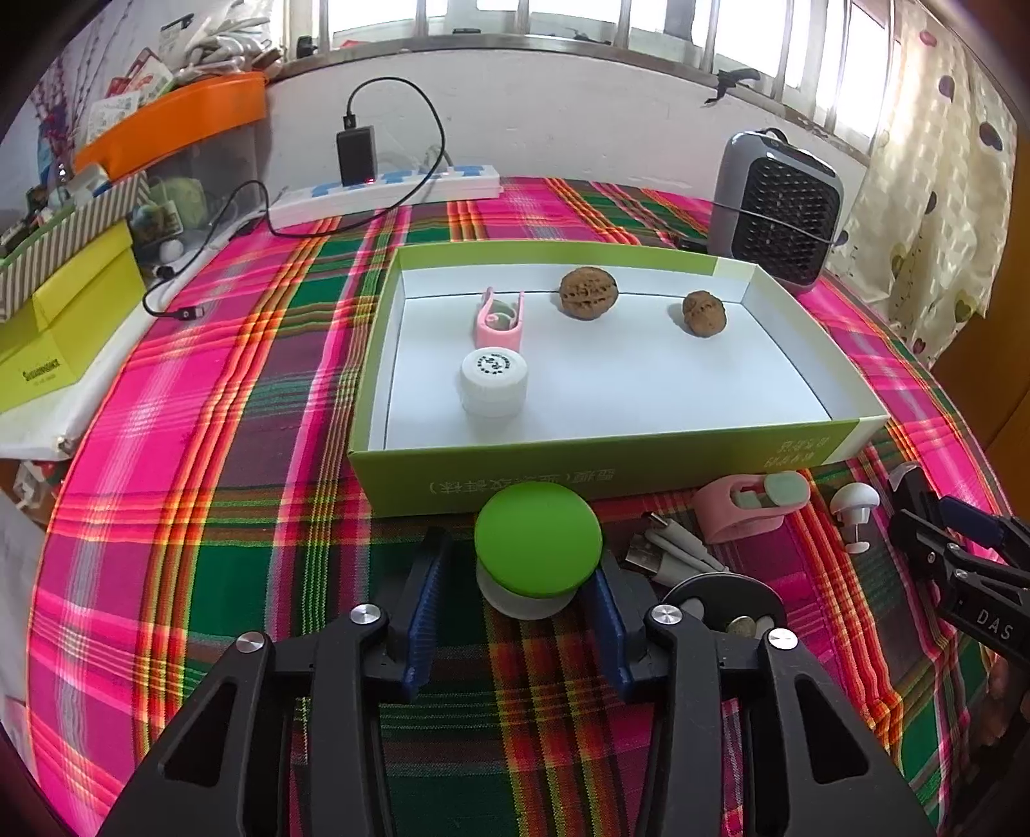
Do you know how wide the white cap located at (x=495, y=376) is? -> ~2.6 centimeters
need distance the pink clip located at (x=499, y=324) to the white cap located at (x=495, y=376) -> ~5.0 centimeters
